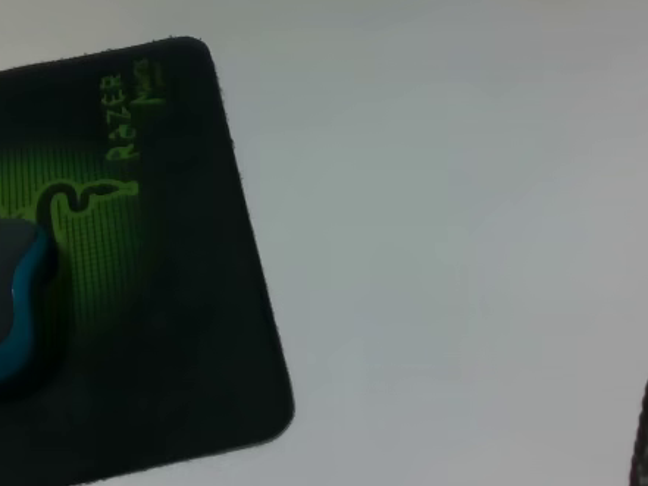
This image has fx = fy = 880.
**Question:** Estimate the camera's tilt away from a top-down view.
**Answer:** 36°

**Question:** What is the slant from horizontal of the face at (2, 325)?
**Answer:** 30°

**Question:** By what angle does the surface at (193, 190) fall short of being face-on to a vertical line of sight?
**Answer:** 0°

